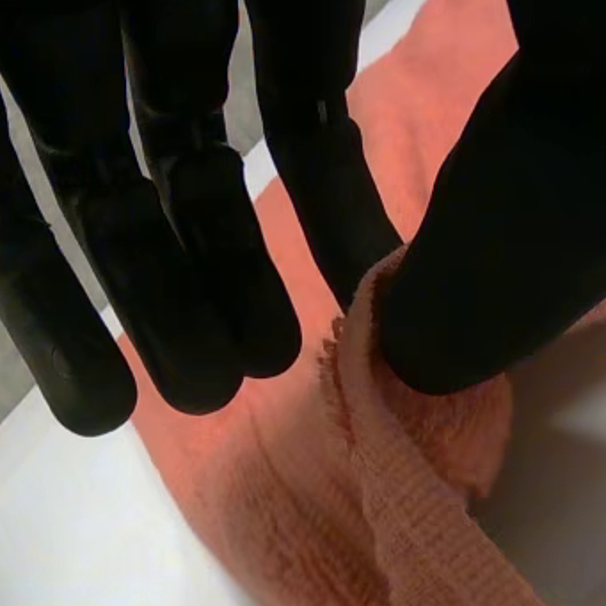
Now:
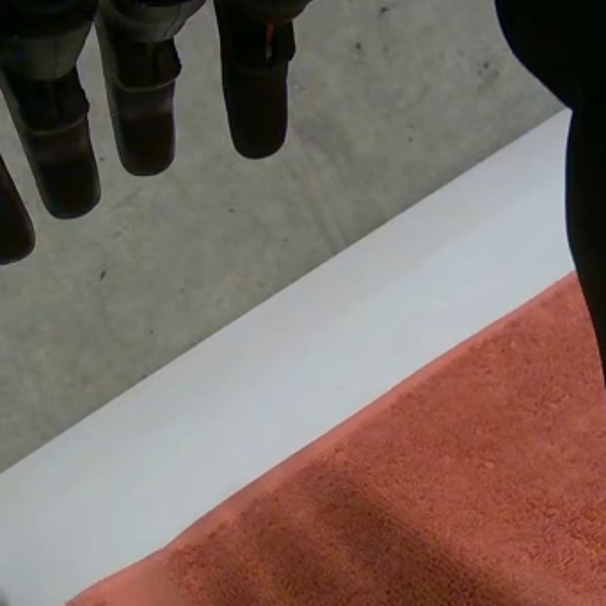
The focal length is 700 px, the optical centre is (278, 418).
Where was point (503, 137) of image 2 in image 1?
out of view
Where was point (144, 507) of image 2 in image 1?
[94, 457]
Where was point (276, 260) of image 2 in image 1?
hidden
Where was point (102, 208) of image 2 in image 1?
out of view
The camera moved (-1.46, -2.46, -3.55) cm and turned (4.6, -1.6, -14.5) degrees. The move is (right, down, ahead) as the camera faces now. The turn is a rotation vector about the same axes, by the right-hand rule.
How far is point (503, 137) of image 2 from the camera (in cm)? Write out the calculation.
Same point in image 1: out of view, so can't triangulate
Depth by eye: about 70.1 cm
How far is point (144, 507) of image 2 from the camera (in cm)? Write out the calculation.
Same point in image 1: (94, 457)
Lens distortion: small
With the camera's turn undone = (94, 457) rotated by (-4.6, 1.6, 14.5) degrees = (103, 468)
Parallax in x = 103 - 144 = -41 px
Pixels from centre = 103 - 278 = -175 px
Depth = (focal length * move right - pixels from centre * move ahead) / parallax = (700 * (-1.46) - (-175) * (-3.55)) / (-41) = (-1022 - 621.25) / (-41) = -1643.25 / (-41) = 40.1 cm
